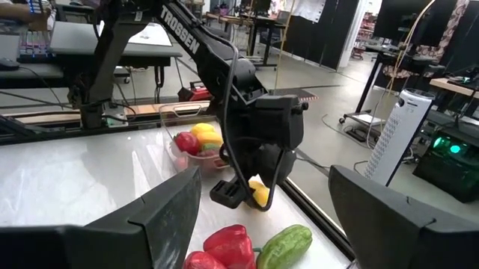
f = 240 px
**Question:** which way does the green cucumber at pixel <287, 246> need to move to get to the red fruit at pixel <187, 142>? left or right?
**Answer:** left

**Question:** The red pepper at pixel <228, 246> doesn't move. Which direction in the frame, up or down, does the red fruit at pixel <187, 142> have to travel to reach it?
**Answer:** down

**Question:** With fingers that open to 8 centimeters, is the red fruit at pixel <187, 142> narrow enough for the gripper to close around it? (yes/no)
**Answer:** Yes

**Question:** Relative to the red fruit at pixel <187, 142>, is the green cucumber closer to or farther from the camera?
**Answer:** closer

